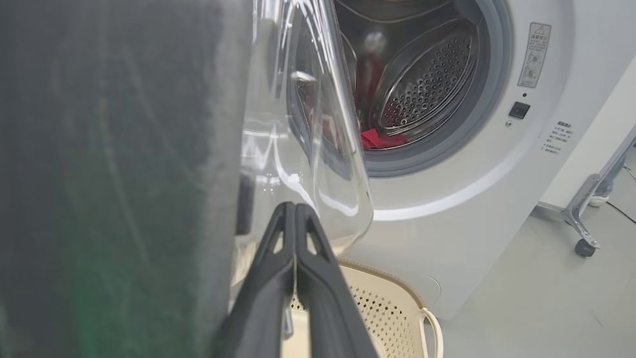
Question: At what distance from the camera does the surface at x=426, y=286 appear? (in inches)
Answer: 23.4 inches

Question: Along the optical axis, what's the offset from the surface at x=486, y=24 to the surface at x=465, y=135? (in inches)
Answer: 2.8 inches

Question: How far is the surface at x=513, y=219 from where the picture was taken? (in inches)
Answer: 19.7 inches

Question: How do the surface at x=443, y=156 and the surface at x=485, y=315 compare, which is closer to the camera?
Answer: the surface at x=443, y=156

